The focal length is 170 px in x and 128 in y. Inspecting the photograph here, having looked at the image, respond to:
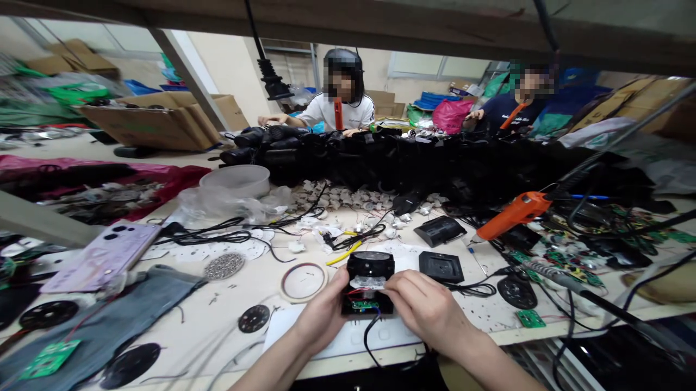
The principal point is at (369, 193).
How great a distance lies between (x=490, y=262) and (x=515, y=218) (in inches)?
8.29

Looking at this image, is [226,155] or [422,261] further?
[226,155]

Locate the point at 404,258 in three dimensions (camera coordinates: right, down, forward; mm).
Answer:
(82, 203, 408)

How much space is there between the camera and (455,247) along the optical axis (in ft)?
1.456

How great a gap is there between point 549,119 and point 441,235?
3094mm

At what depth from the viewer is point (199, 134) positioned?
28.69 inches

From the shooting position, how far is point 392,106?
263.8 centimetres

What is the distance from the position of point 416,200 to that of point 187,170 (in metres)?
0.726

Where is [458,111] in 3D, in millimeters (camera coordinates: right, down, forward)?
(1045, -1309, 2050)

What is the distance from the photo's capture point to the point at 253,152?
689 mm

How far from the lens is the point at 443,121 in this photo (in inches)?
85.75

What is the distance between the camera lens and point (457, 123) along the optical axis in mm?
2204

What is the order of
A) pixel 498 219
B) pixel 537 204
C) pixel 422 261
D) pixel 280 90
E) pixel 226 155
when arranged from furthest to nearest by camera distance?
1. pixel 226 155
2. pixel 422 261
3. pixel 498 219
4. pixel 537 204
5. pixel 280 90

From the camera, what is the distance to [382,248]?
1.386 feet

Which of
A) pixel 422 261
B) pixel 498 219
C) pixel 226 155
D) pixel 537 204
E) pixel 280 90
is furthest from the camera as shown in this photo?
pixel 226 155

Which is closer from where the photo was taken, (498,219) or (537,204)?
(537,204)

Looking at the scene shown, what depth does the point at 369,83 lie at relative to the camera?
2.542m

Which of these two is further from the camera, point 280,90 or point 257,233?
point 257,233

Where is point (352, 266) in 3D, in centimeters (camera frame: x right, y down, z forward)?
(-2.6, 14.8, 26.2)

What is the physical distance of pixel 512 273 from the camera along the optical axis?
0.390m

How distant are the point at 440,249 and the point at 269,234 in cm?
43.6

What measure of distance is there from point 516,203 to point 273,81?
399 mm

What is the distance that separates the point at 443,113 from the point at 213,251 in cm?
260.7
